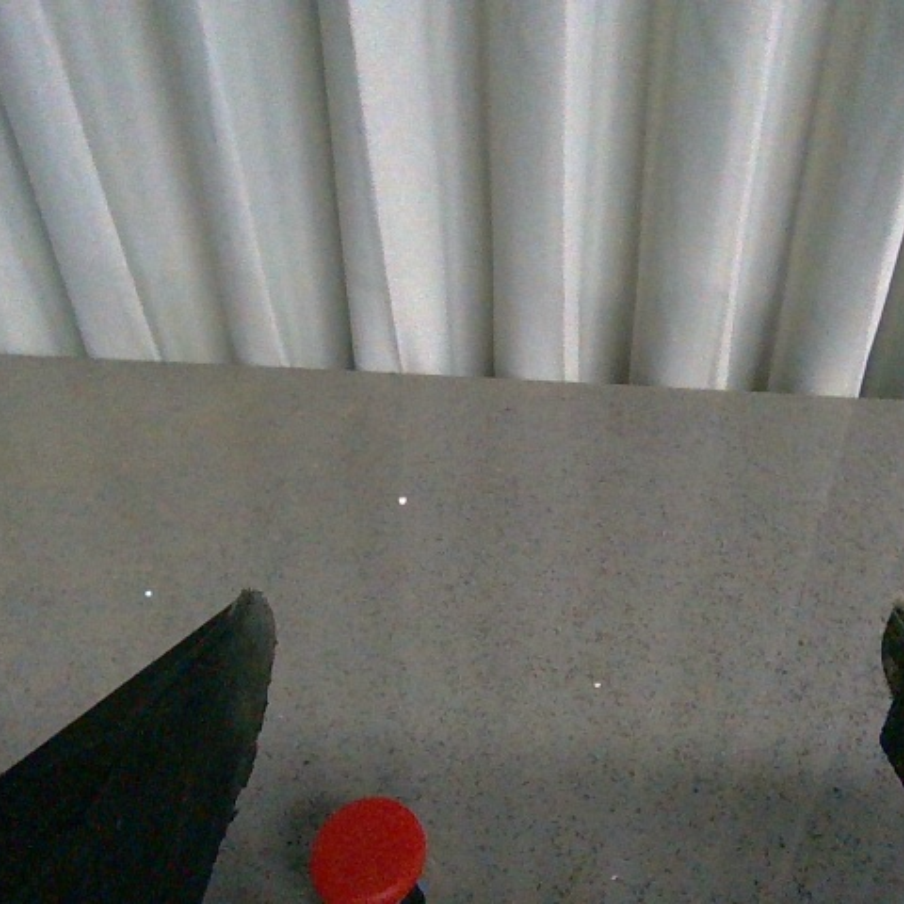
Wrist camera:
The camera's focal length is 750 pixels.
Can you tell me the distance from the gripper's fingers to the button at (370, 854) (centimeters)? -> 18.1
